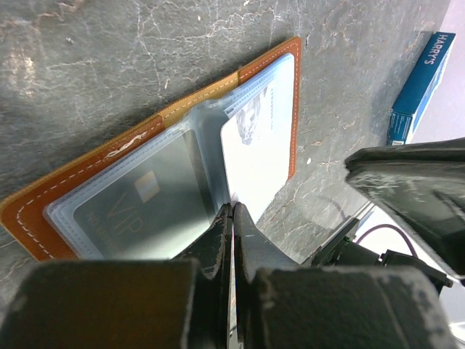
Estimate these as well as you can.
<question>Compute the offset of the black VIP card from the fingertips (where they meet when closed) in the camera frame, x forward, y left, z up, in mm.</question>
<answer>(-31, 32, 6)</answer>
